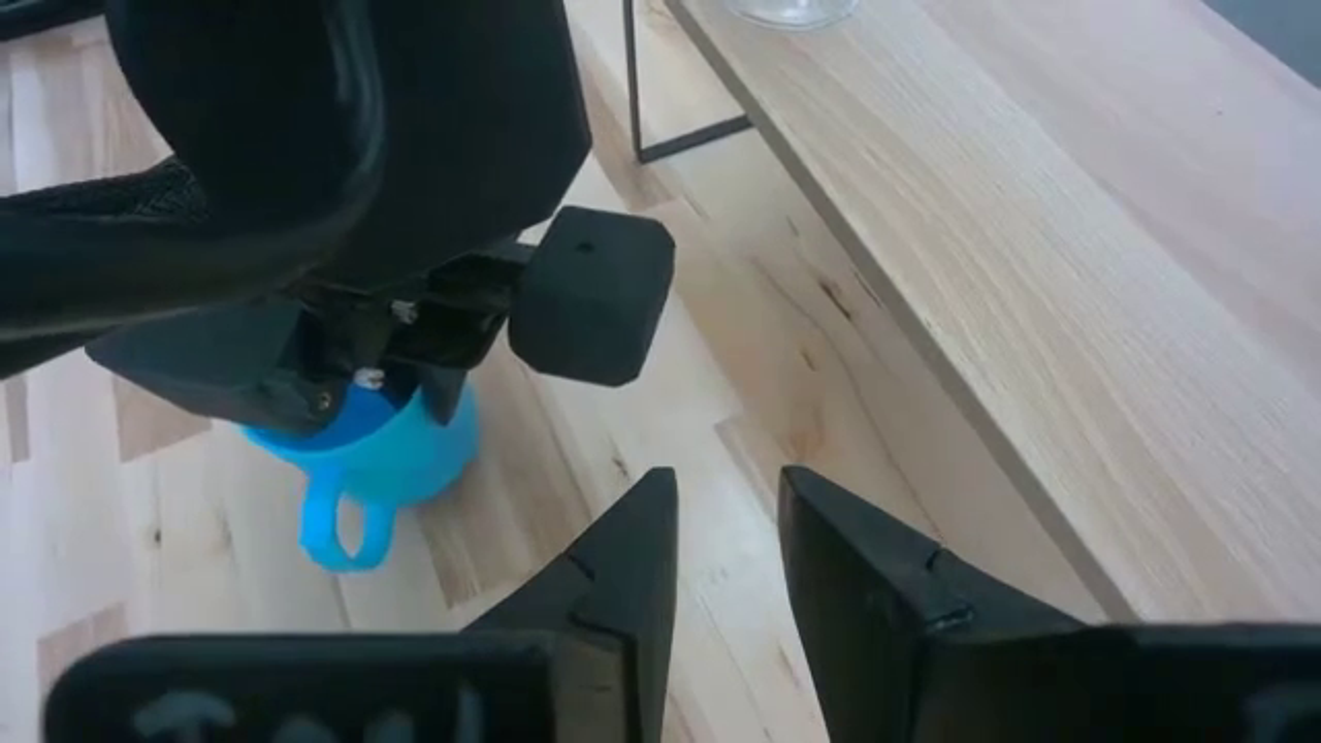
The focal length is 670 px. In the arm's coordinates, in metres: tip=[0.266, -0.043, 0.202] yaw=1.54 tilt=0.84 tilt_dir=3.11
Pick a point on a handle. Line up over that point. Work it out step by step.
Handle: pixel (318, 533)
Where the gripper would land: (705, 579)
Offset right in the picture ~ -0.144 m
Offset up in the picture ~ 0.032 m
Picture right, in the arm's axes = (cos(yaw), sin(yaw)) = (cos(1.54), sin(1.54)) = (0.031, 1.000)
Picture up, in the arm's axes = (-sin(yaw), cos(yaw)) = (-1.000, 0.031)
Move = offset right * picture right + offset up * picture up = -0.144 * (0.031, 1.000) + 0.032 * (-1.000, 0.031) = (-0.036, -0.143) m
Goal = tip + move = (0.266, -0.043) + (-0.036, -0.143) = (0.230, -0.186) m
Distance to move = sqrt((-0.036)**2 + (-0.143)**2) = 0.147 m
Lined up before moving (within 0.02 m)? 0.147 >= 0.02, so no
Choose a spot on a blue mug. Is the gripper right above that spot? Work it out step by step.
Blue mug: pixel (382, 457)
Where the gripper would land: (705, 579)
Offset right in the picture ~ -0.123 m
Offset up in the picture ~ 0.060 m
Picture right, in the arm's axes = (cos(yaw), sin(yaw)) = (cos(1.54), sin(1.54)) = (0.031, 1.000)
Picture up, in the arm's axes = (-sin(yaw), cos(yaw)) = (-1.000, 0.031)
Move = offset right * picture right + offset up * picture up = -0.123 * (0.031, 1.000) + 0.060 * (-1.000, 0.031) = (-0.064, -0.121) m
Goal = tip + move = (0.266, -0.043) + (-0.064, -0.121) = (0.202, -0.164) m
Distance to move = sqrt((-0.064)**2 + (-0.121)**2) = 0.137 m
Lined up (within 0.02 m)? 0.137 >= 0.02, so no
